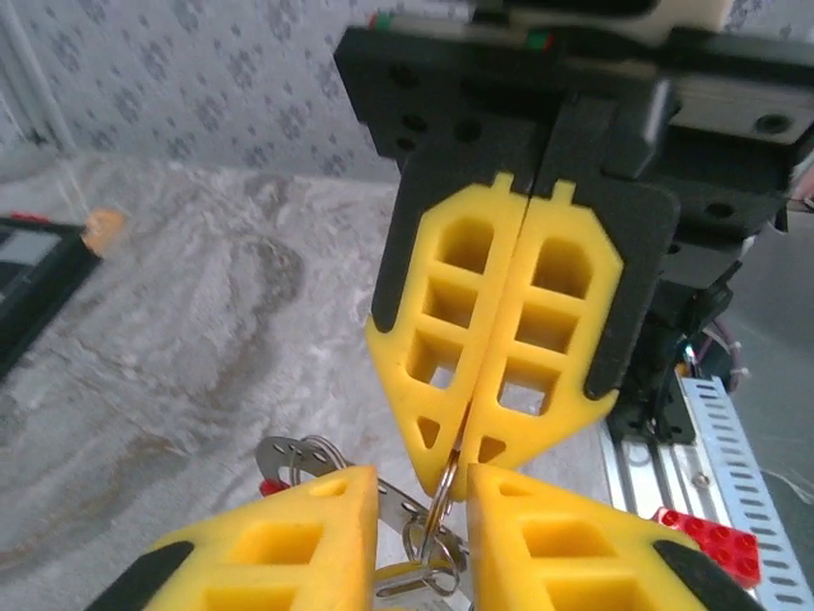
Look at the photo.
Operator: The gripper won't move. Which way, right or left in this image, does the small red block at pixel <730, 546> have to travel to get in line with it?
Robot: left
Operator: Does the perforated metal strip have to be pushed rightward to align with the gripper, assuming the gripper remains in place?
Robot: No
